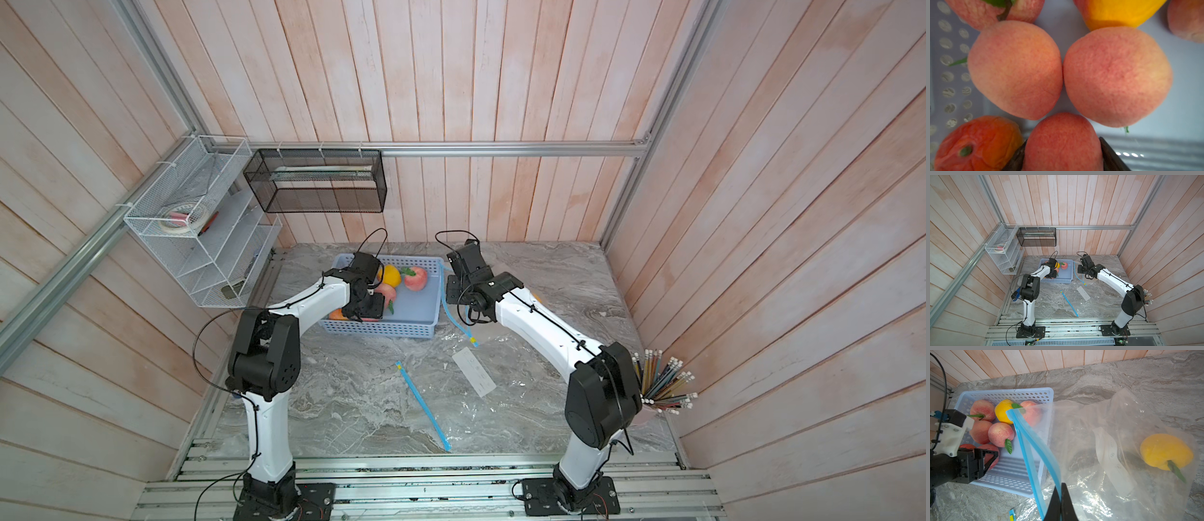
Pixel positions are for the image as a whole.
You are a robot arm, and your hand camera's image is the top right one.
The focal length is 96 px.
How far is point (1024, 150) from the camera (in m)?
0.075
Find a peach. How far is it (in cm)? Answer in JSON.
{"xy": [1063, 133], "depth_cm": 7.0}
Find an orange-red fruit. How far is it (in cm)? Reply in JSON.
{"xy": [974, 143], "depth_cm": 7.2}
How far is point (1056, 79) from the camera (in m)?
0.073
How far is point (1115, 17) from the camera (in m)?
0.064
